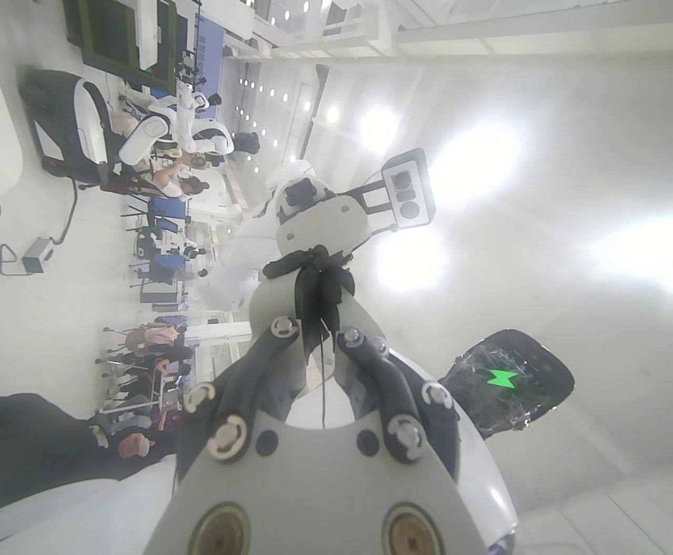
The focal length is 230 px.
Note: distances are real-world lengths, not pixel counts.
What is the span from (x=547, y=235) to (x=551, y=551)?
4.596m

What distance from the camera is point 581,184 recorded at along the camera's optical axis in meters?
2.904

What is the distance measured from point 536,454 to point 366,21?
7.985m

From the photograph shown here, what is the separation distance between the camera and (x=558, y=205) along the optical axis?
3.063 metres

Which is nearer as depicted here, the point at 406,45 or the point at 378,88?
the point at 406,45

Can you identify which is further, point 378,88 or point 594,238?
point 378,88

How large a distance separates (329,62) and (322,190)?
22.614ft

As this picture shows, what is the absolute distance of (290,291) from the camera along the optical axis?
0.106m

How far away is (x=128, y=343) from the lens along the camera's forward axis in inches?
139.93

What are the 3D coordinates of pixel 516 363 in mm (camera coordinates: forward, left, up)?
(470, -386, -176)

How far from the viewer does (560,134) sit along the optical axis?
9.846ft

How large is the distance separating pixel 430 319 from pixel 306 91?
5.888 meters

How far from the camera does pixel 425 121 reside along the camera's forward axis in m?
4.042

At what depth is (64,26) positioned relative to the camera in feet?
5.936

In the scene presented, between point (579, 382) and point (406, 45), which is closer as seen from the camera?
point (579, 382)

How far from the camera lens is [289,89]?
19.521 ft

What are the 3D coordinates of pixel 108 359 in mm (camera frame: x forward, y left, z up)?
(3305, 3031, -1187)
